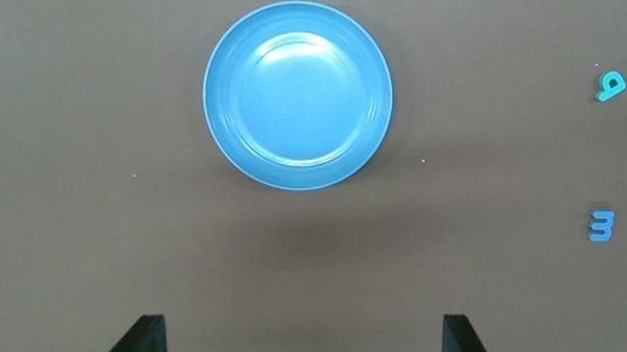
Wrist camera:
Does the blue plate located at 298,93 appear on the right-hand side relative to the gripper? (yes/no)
no
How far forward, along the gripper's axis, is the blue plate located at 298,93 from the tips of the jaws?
Roughly 35.1 centimeters ahead of the tips.
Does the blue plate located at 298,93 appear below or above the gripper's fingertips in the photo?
The blue plate located at 298,93 appears above the gripper's fingertips in the photo.
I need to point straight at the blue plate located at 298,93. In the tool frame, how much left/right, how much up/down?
Move the gripper 3.0 centimeters to the left and 9.0 centimeters up.
